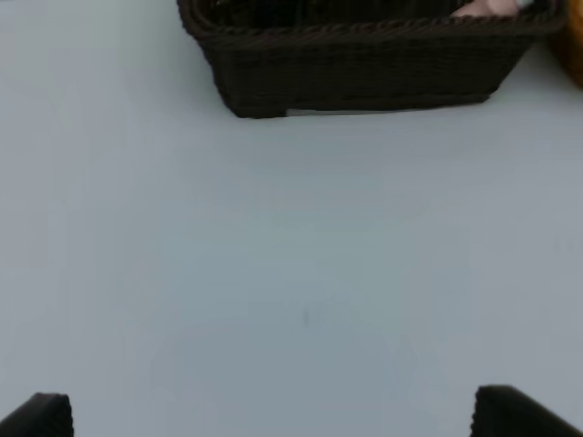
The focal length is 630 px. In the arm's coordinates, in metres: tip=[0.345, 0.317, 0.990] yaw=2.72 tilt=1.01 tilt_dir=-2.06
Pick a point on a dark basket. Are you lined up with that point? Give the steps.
Dark basket: at (364, 69)
Spot straight below the gripper: below the picture
Error right in the picture ~ 0.105 m
Error up in the picture ~ 0.346 m
Picture right, in the arm's axes = (cos(yaw), sin(yaw)) = (cos(2.72), sin(2.72)) = (-0.912, 0.409)
Picture up, in the arm's axes = (-sin(yaw), cos(yaw)) = (-0.409, -0.912)
Move = error right * picture right + error up * picture up = 0.105 * (-0.912, 0.409) + 0.346 * (-0.409, -0.912) = (-0.237, -0.273) m
Target = tip + move = (0.345, 0.317) + (-0.237, -0.273) = (0.108, 0.044) m
Length of the move = sqrt((-0.237)**2 + (-0.273)**2) = 0.362 m
Lined up (within 0.02 m)? 0.362 >= 0.02, so no
